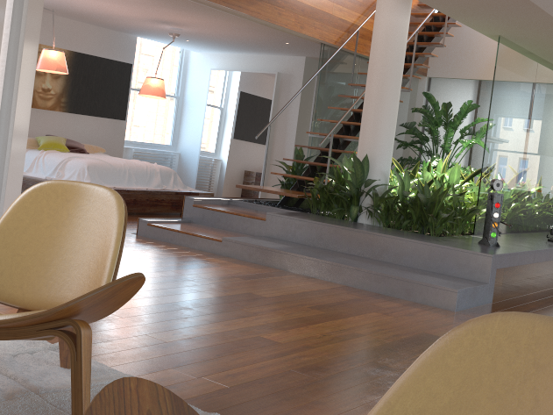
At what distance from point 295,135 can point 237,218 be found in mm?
4460

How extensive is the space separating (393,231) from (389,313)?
5.94ft

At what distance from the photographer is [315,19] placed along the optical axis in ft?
29.0

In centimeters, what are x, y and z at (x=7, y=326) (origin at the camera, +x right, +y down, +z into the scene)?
(-80, 35, 231)

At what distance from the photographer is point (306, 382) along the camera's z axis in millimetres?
3322

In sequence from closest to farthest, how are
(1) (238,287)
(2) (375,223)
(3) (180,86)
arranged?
1. (1) (238,287)
2. (2) (375,223)
3. (3) (180,86)

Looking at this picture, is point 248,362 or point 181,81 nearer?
point 248,362

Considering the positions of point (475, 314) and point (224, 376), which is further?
point (475, 314)

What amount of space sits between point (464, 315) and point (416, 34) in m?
4.67

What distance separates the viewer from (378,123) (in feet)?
23.4

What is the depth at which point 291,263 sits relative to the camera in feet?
20.2

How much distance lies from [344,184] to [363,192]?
299 mm

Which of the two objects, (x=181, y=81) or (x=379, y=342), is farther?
(x=181, y=81)

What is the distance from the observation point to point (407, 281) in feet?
18.4

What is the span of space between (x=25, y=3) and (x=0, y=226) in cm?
147

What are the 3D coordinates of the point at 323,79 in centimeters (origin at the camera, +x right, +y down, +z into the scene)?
(58, -156, 939)

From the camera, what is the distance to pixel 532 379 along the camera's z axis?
129cm

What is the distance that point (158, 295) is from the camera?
15.3ft

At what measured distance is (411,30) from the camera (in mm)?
10831

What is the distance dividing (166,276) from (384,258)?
1.95 meters

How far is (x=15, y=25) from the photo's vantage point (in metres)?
3.87

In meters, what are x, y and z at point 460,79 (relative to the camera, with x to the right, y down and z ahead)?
(2.66, -1.85, 11.24)

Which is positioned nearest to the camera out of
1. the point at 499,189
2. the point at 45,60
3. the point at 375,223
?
the point at 499,189
